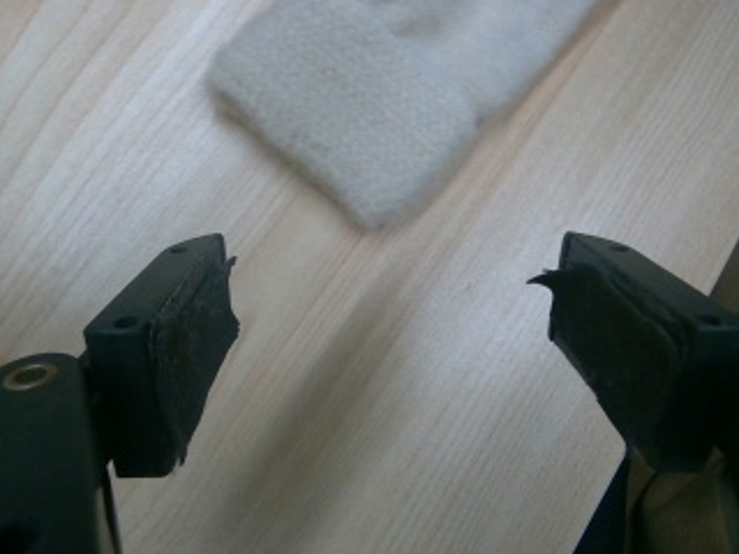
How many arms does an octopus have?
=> An octopus has eight arms.
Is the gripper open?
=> Yes, its two jaws are spread apart.
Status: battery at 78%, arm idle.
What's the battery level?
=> The battery is at 78%.
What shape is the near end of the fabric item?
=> Roughly rectangular, with rounded corners
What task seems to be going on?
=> Reaching for a knitted item
Which one is more distant from the lens: the cuff near (356, 105) or the surface at (654, 458)?
=> The cuff near (356, 105).
